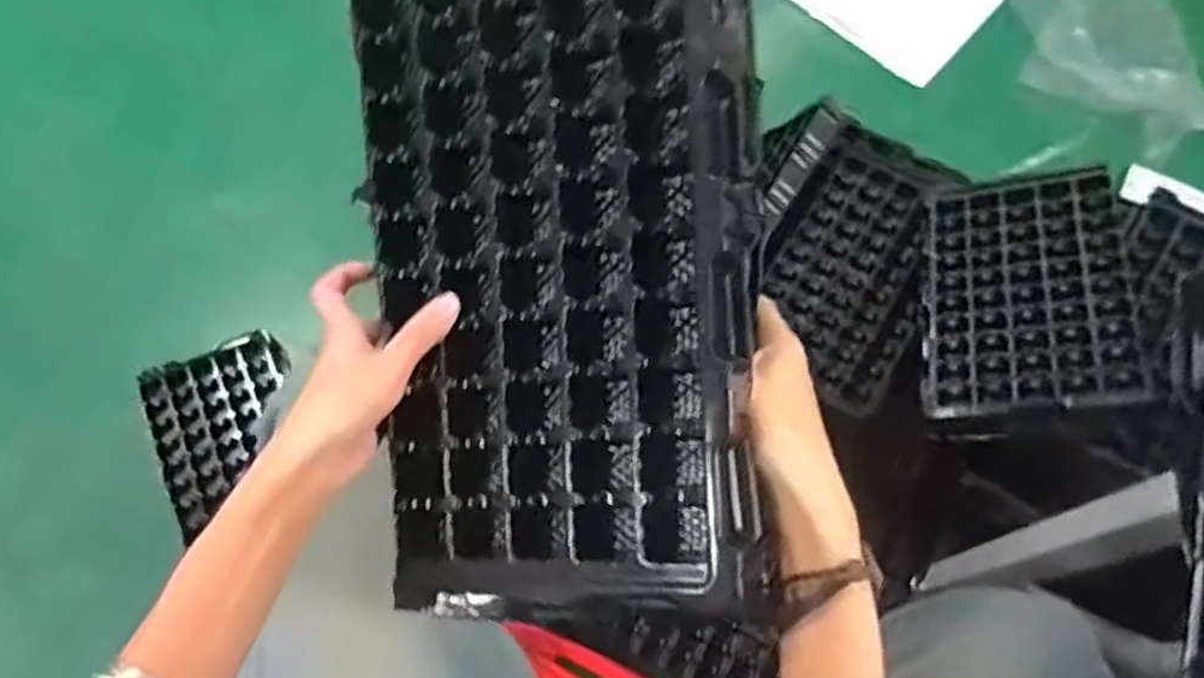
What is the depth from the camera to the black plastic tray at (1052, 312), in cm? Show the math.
Opposite edges: (1038, 174), (1038, 418)
True span across the view ≈ 28.0 cm
Span in the image = 418 − 174 = 244 px
Focal length ≈ 830 px
Distance from the camera = focal length × true span / span in the image = 830 × 28.0 / 244 = 95.2 cm
